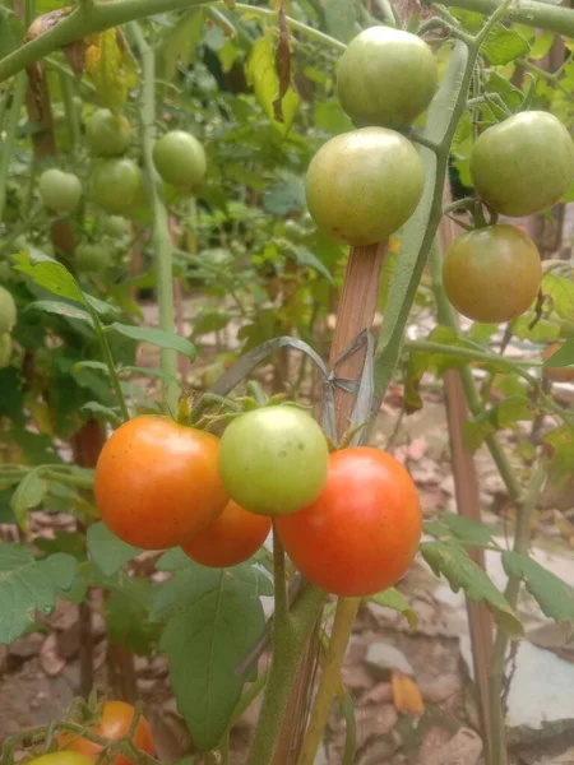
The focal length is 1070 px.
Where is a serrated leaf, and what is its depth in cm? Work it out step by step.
Location: (208, 641)
Opposite edges: (202, 749), (212, 569)
Size in the image = sqrt((212 - 202)^2 + (749 - 569)^2) = 180 px
True size: about 8.6 cm
Distance = focal length * true size / size in the image = 1070 * 8.6 / 180 = 51.1 cm
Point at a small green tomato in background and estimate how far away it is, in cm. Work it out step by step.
Location: (364, 185)
Opposite edges: (319, 227), (410, 142)
Size in the image = sqrt((410 - 319)^2 + (227 - 142)^2) = 125 px
True size: about 4.9 cm
Distance = focal length * true size / size in the image = 1070 * 4.9 / 125 = 41.9 cm
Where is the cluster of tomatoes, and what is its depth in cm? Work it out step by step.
Location: (258, 491)
Opposite edges: (97, 466), (421, 527)
Size in the image = sqrt((421 - 97)^2 + (527 - 466)^2) = 330 px
True size: about 12.2 cm
Distance = focal length * true size / size in the image = 1070 * 12.2 / 330 = 39.6 cm
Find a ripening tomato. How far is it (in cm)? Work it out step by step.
Location: (356, 525)
Opposite edges: (322, 588), (394, 459)
Size in the image = sqrt((394 - 322)^2 + (588 - 459)^2) = 148 px
True size: about 5.4 cm
Distance = focal length * true size / size in the image = 1070 * 5.4 / 148 = 39.0 cm
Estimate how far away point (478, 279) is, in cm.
47.2
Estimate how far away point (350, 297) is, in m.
0.452
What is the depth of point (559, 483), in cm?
71.7
